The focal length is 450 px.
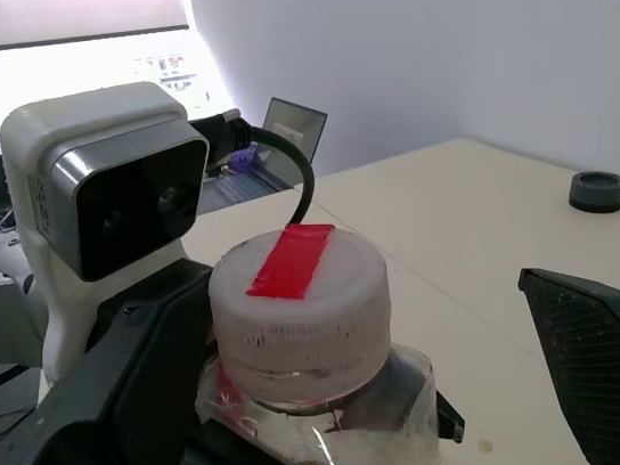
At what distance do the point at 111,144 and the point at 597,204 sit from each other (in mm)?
586

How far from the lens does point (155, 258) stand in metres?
0.15

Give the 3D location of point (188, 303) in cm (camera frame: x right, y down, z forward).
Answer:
(-2.2, 1.3, 8.3)

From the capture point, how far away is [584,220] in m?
0.53

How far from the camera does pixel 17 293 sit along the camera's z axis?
180 mm

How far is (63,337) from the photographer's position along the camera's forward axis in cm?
13.3

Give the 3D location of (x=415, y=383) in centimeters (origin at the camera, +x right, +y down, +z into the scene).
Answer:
(2.4, 3.4, 9.7)

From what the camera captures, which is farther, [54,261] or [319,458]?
[54,261]

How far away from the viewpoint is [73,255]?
0.372 ft

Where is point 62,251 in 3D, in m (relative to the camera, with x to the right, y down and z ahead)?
(-0.064, 0.005, 0.115)

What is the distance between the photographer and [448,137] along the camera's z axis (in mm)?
833

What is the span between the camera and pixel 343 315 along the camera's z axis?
8.4cm

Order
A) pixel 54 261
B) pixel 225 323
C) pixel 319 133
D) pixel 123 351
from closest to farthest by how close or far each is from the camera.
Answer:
pixel 123 351, pixel 225 323, pixel 54 261, pixel 319 133

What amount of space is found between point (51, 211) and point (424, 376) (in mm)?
97

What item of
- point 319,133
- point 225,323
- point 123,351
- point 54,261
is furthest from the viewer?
point 319,133

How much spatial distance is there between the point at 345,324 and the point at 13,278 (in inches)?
6.31

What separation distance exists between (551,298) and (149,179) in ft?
0.32

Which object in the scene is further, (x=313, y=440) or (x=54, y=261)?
(x=54, y=261)

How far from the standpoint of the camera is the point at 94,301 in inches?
5.32

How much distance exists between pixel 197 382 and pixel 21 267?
0.14 meters

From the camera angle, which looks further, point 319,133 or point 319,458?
point 319,133

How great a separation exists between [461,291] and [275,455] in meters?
0.39

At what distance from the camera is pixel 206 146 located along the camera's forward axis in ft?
0.41
